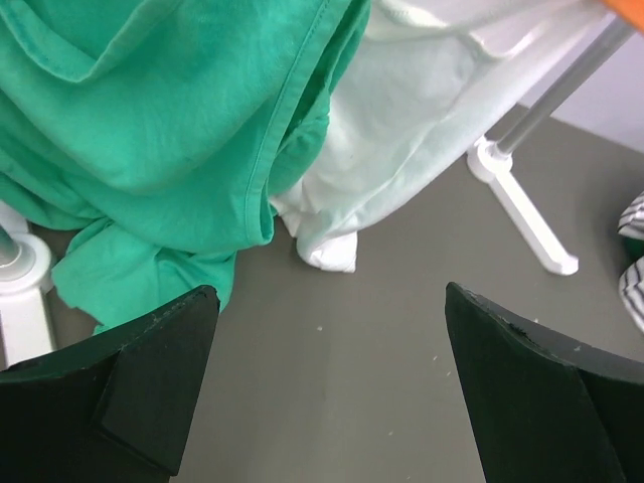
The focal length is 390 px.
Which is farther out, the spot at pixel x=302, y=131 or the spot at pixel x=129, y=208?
the spot at pixel x=129, y=208
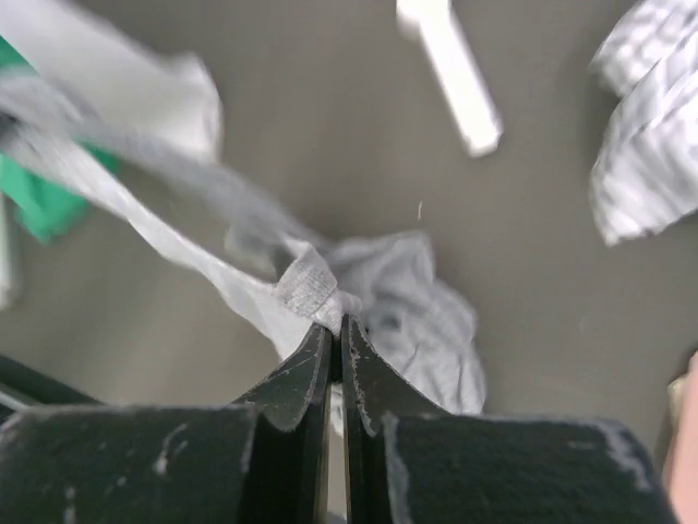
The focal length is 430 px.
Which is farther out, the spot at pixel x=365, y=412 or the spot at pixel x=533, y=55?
the spot at pixel x=533, y=55
